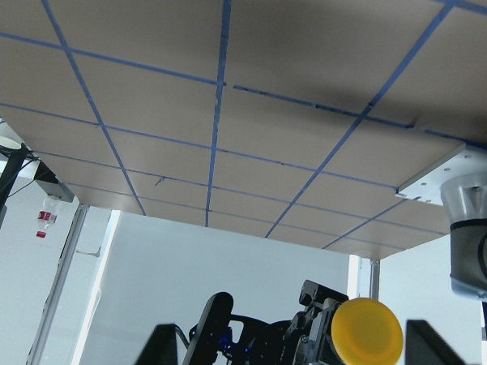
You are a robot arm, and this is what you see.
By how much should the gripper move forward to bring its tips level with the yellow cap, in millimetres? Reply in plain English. In the pointing direction, the distance still to close between the jaws and the yellow cap is 88 mm.
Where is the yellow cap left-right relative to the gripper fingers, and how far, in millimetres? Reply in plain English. With respect to the gripper tips, the lateral displacement of the yellow cap is 58 mm right.
